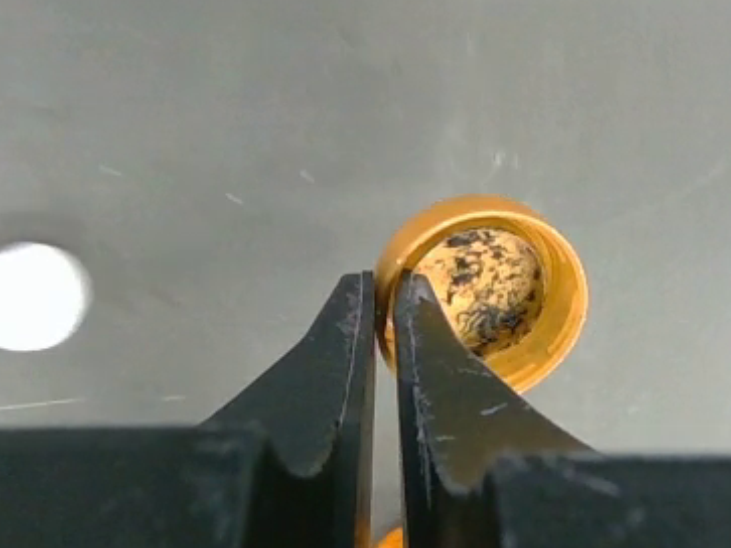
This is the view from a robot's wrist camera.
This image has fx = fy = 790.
Is the spot at (474, 412) or the spot at (689, 196) the nearer one?

the spot at (474, 412)

Depth of the spot at (63, 41) from the viewer? A rough figure will do.

approximately 24cm

Say the depth of the spot at (633, 37). A rough figure will do.

approximately 24cm

What depth would a depth sensor at the camera report for the spot at (27, 95)? A rough figure will do.

approximately 24cm

How far away from the viewer does the spot at (119, 65) sit? A rough figure will do.

approximately 24cm

If I'm looking through this camera, how far away is the spot at (651, 156)? A rough figure will do.

approximately 26cm

How far from the spot at (689, 196) is the spot at (633, 37)? A rough figure will do.

approximately 6cm

